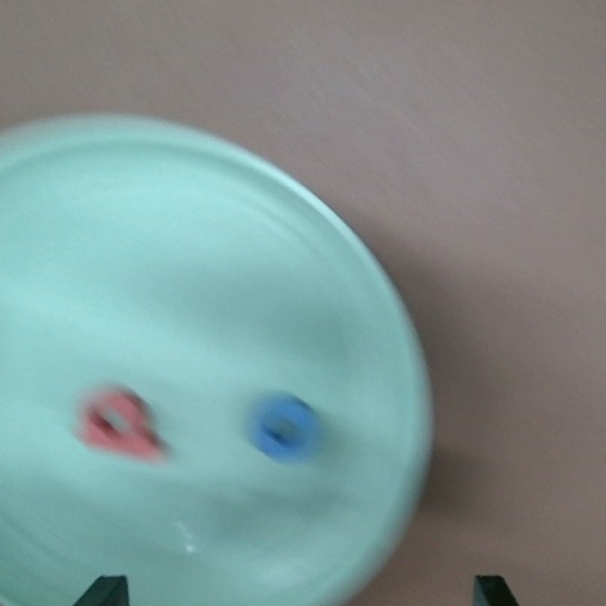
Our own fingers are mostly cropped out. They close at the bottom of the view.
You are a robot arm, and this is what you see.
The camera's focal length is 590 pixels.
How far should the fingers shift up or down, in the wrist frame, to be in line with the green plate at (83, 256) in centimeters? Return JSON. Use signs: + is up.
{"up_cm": 9.8}
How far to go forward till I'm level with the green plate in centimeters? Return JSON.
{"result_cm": 5.4}
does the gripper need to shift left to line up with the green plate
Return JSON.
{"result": true}
